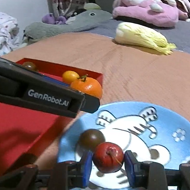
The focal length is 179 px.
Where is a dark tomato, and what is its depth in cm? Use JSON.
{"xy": [92, 139], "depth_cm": 23.5}
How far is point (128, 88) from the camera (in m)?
0.375
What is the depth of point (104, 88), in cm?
37.5
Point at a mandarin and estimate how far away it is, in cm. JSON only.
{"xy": [87, 87], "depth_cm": 20.1}
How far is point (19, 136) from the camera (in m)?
0.260
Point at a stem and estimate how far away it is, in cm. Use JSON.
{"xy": [109, 152], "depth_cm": 13.1}
